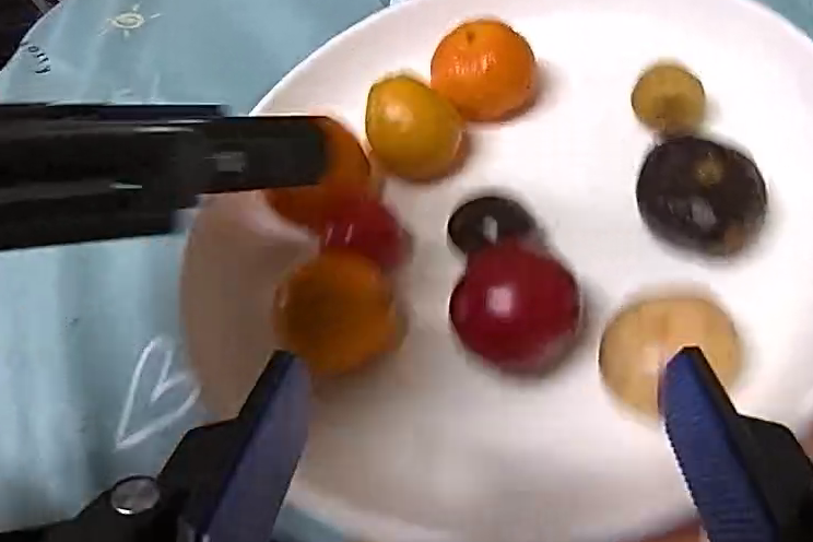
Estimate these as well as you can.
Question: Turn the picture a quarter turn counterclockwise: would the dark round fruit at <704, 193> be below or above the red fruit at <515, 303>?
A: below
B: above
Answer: B

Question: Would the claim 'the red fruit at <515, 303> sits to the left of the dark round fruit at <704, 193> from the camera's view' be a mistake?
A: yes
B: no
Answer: B

